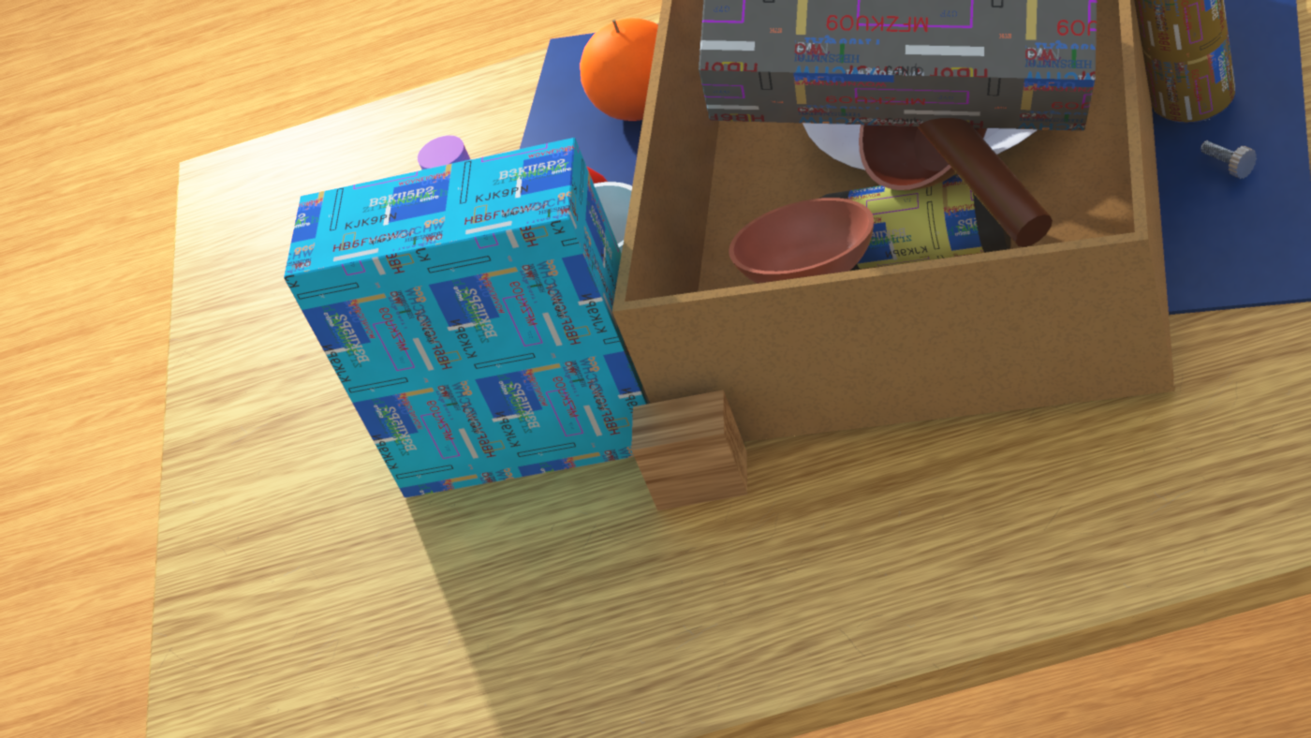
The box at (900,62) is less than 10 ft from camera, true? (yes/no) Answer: Yes.
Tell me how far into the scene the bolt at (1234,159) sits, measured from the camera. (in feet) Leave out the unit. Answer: 4.5
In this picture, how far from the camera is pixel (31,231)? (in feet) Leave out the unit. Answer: 9.2
